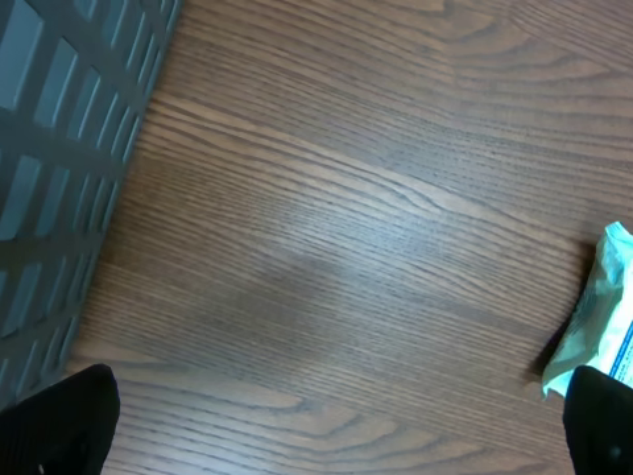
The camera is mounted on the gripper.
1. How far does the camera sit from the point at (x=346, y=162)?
about 11.2 inches
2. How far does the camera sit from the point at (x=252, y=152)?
about 11.0 inches
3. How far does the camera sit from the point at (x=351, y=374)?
about 11.3 inches
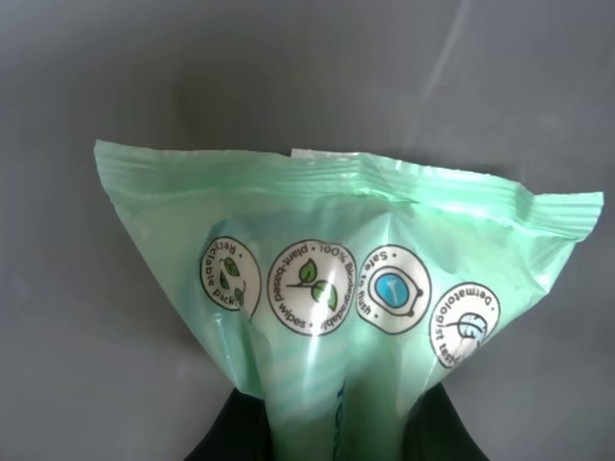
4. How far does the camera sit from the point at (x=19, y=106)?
about 4.1 inches
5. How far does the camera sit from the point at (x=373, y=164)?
about 3.5 inches
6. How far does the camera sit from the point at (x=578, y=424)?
about 4.0 inches
